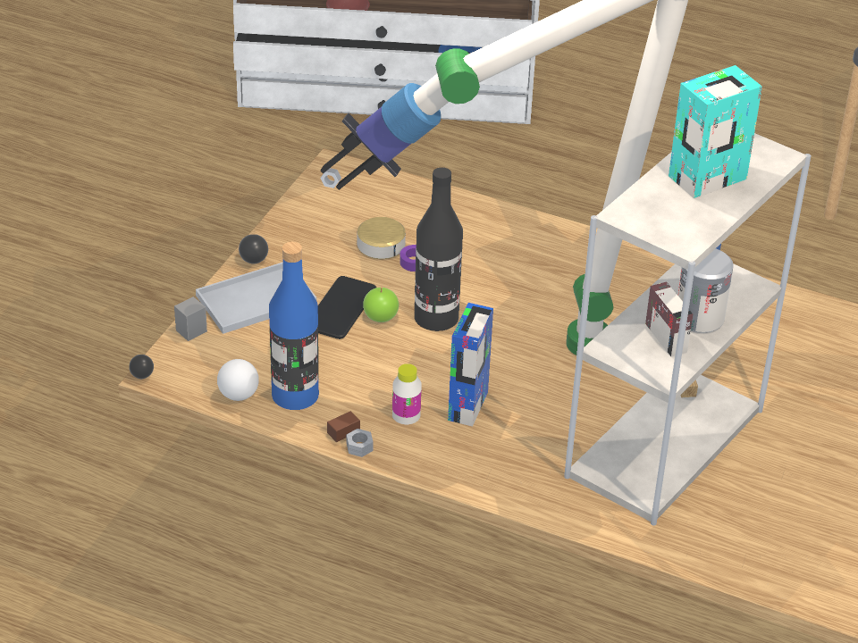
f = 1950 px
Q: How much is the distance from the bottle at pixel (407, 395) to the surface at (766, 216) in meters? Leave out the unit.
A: 1.85
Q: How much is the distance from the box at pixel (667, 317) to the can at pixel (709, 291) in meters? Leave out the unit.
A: 0.07
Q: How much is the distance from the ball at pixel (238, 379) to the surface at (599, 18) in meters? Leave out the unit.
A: 0.81
